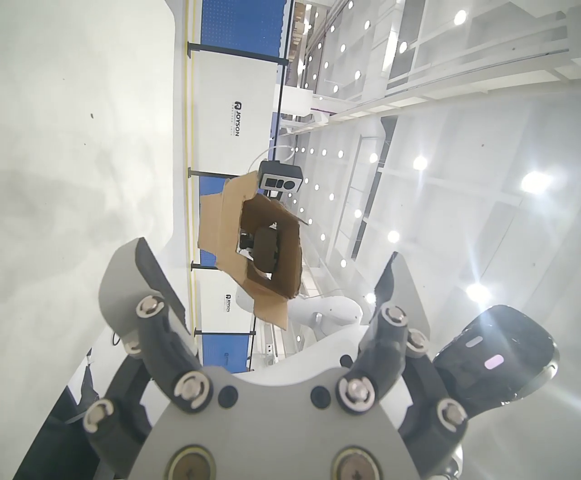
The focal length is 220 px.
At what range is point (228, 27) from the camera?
7.505 feet

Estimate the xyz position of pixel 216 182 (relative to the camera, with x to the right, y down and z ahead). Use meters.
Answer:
(-0.826, -0.828, 2.937)

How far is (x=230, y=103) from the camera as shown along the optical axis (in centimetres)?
258.2

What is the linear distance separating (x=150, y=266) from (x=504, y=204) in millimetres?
5046

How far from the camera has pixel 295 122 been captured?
7.792 meters

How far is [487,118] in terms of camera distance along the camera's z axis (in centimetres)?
355.8

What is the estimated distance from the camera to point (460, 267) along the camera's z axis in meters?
3.881

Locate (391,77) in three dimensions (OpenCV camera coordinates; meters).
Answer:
(2.744, -4.001, 4.968)

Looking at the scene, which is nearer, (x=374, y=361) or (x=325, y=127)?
(x=374, y=361)

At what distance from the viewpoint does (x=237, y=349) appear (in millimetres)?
3827

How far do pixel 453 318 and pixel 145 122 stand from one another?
520.8 centimetres

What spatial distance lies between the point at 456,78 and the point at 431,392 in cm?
554.6

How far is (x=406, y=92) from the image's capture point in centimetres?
434.3

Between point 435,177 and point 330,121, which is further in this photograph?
point 330,121

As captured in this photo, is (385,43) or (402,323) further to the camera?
(385,43)

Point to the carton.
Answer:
(229, 219)

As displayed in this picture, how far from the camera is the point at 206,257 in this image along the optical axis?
349.9 cm

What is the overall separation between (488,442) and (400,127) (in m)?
6.340
